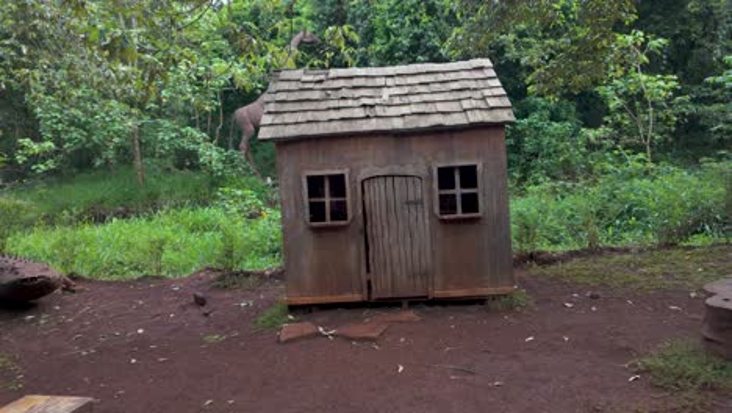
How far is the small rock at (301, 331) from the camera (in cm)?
636.7
